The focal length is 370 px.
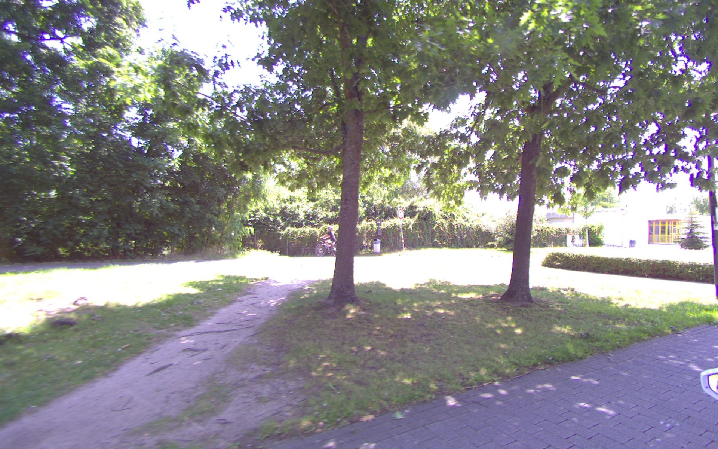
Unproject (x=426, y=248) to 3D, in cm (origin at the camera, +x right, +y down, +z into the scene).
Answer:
(365, 117, 2093)

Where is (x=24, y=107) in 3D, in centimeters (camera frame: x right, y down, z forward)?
(-1149, -391, 1253)

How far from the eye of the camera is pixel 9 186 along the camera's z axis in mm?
11983

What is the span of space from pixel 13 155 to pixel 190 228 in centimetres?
573

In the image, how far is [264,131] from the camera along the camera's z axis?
6063mm

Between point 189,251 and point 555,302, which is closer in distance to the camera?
point 555,302

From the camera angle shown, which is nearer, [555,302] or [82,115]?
[555,302]

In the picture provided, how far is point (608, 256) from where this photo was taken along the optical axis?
42.6ft

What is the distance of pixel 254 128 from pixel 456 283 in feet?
20.3

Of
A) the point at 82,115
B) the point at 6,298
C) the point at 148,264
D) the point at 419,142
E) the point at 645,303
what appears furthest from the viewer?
the point at 82,115

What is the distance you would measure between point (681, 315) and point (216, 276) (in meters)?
10.1

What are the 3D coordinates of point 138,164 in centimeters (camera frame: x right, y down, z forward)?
(-777, -212, 1285)

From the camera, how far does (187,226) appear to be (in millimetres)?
17695

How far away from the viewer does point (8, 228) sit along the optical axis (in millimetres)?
12053

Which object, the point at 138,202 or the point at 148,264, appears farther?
the point at 138,202

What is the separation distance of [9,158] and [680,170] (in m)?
18.0

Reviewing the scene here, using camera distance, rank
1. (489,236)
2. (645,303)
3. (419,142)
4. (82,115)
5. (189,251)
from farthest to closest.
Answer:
(489,236)
(189,251)
(82,115)
(419,142)
(645,303)

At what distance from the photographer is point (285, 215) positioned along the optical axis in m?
24.3

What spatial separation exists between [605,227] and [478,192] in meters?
34.7

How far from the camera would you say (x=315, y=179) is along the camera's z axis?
10.3 meters

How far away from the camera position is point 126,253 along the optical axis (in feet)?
45.3

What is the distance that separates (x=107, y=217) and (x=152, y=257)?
2.02 metres

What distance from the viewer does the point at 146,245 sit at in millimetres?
16978
